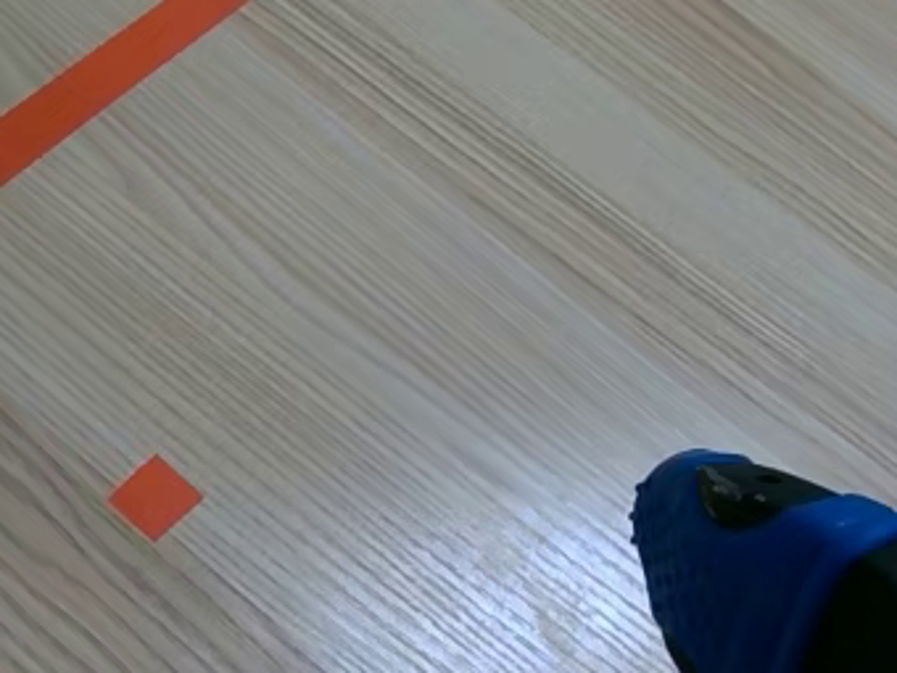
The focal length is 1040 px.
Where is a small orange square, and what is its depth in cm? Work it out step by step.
Pixel: (151, 497)
Endpoints: (130, 523), (179, 475)
Apparent size = sqrt((179 - 130)**2 + (523 - 475)**2) = 69 px
Actual size ~ 2.0 cm
Depth = focal length * actual size / apparent size = 1040 * 2.0 / 69 = 30.1 cm
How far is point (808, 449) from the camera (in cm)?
35.6
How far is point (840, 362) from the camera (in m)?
0.373
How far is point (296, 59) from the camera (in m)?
0.380
